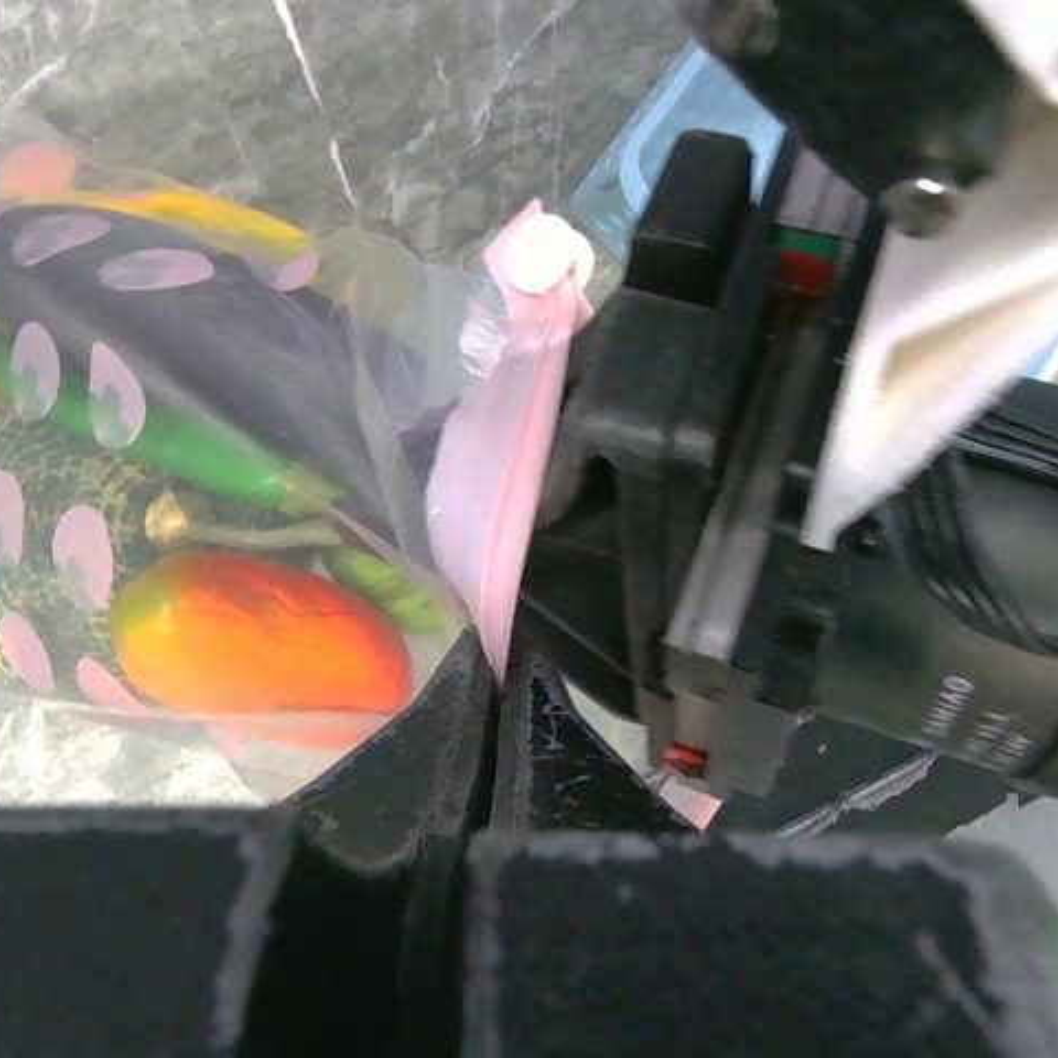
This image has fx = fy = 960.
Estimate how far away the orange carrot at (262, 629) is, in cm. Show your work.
True size ≈ 4.0 cm
Edges: (262, 556), (262, 713)
Size in the image = 713 − 556 = 157 px
Distance from the camera = focal length × true size / size in the image = 960 × 4.0 / 157 = 24.5 cm
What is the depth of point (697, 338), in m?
0.104
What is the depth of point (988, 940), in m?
0.032
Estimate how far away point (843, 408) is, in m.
0.093
